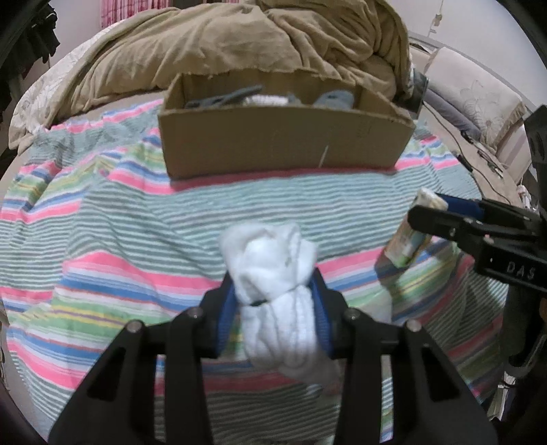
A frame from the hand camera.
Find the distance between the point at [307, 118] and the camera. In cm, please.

14.8

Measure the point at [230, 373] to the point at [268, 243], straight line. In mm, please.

96

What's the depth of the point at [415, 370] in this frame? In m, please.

0.042

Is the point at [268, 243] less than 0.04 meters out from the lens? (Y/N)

N

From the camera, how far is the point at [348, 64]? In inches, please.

15.9

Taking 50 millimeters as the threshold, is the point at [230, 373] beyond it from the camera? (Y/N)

Y

